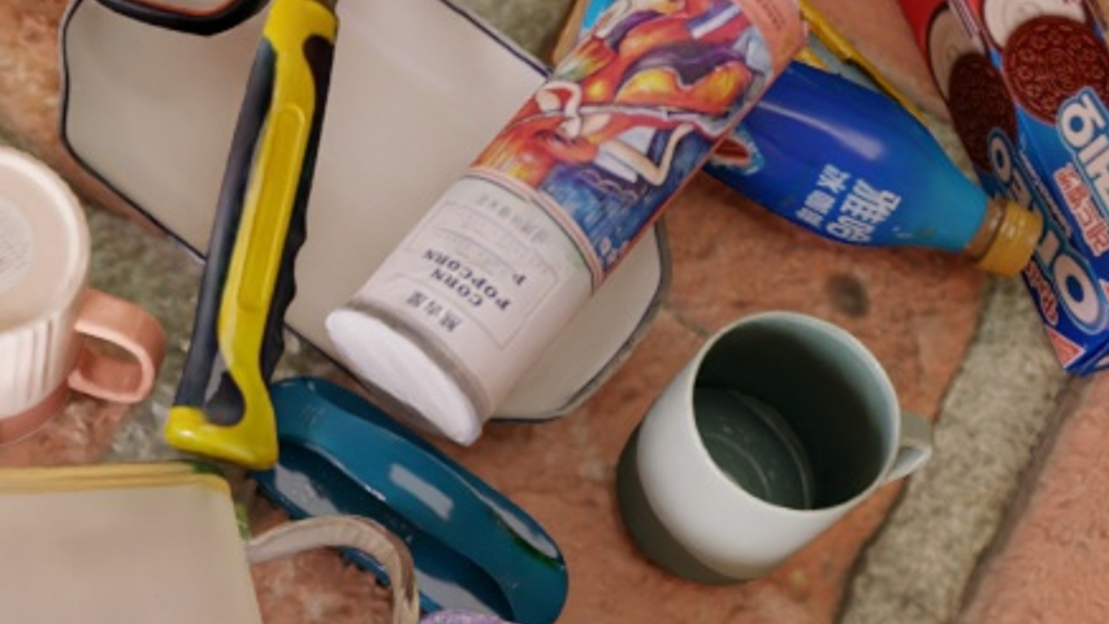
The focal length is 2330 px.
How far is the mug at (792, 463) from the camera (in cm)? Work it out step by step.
Endpoints: (627, 532), (877, 359)
True span ≈ 11.8 cm
Span in the image = √((877 - 627)² + (532 - 359)²) = 304 px
Depth = focal length · true span / span in the image = 2330 · 11.8 / 304 = 90.4 cm
